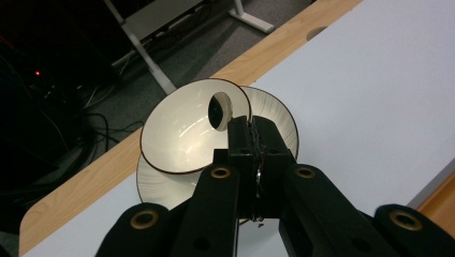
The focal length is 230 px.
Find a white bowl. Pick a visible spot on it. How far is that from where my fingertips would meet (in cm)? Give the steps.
Where the fingertips would meet: at (248, 132), depth ≈ 11.2 cm
White bowl: at (180, 138), depth ≈ 26.6 cm
Forward = object depth − fingertip depth = 26.6 − 11.2 = 15.4 cm
Right of the fingertips ≈ -6.3 cm
Down from the fingertips ≈ 0.9 cm
Distance = √(forward² + right² + down²) = √(15.4² + (-6.3)² + 0.9²) = 16.7 cm
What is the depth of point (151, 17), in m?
1.49
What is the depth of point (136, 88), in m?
1.65
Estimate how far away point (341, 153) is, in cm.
23.4
